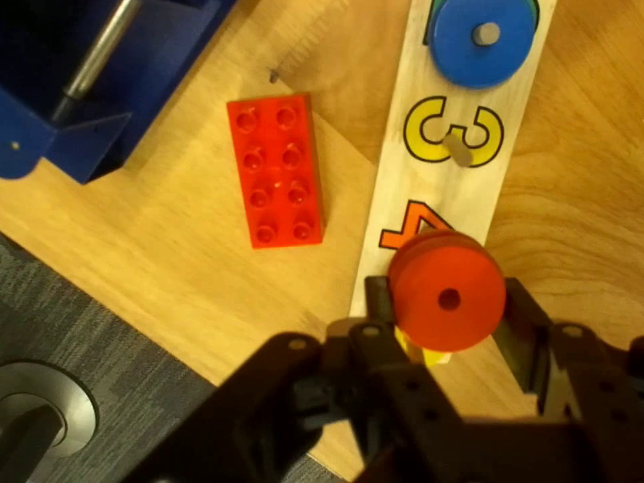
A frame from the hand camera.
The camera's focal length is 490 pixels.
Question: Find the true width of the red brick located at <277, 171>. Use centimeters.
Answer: 3.3 centimeters

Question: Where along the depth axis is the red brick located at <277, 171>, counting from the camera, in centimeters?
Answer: 20.3 centimeters

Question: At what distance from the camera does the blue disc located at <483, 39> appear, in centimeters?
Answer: 16.9 centimeters

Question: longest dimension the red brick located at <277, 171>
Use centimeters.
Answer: 6.3 centimeters

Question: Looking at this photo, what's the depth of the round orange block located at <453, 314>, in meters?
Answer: 0.166 meters

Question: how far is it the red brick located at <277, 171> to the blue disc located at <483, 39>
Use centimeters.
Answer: 9.2 centimeters

